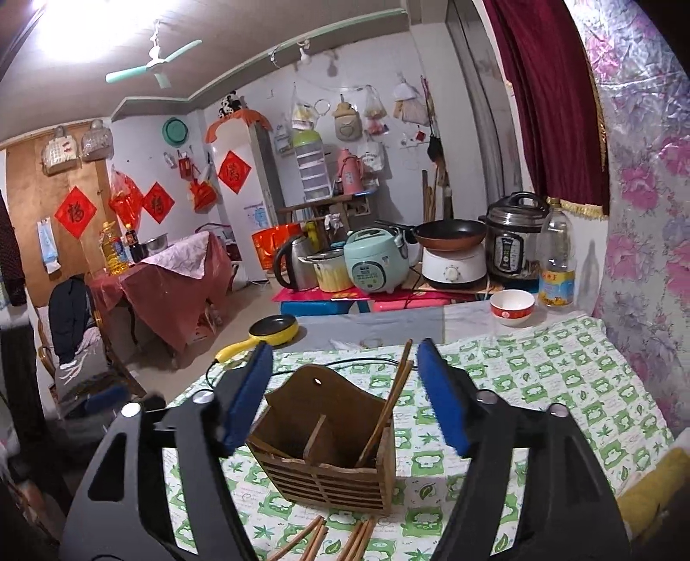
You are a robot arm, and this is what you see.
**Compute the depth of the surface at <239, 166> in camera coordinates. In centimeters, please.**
222.8 centimeters

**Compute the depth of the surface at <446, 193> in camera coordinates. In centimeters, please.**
203.0 centimeters

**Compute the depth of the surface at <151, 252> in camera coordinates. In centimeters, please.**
138.9 centimeters

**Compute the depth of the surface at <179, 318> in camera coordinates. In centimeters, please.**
149.4 centimeters

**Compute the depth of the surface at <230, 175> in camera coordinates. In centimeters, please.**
229.2 centimeters

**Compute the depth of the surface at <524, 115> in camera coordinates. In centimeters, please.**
65.8 centimeters

